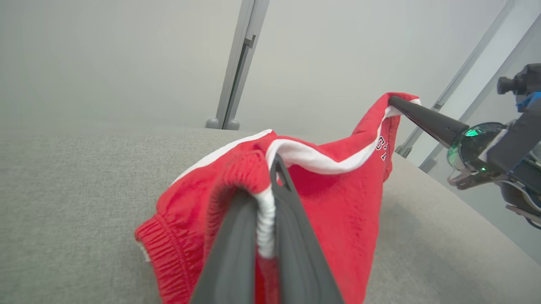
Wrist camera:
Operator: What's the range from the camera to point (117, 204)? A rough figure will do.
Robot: 171 millimetres
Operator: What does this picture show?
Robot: Dark gripper jaws in the foreground and another robot arm at the right hold up a piece of red and white fabric over a grey surface.
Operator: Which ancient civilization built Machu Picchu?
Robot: The Inca civilization built Machu Picchu.
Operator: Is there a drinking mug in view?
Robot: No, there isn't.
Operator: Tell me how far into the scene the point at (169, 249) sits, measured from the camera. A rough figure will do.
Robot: 131 millimetres
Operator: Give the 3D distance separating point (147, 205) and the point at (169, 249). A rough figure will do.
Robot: 66 millimetres
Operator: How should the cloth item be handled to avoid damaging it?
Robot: Grip it gently and don't overstretch it.
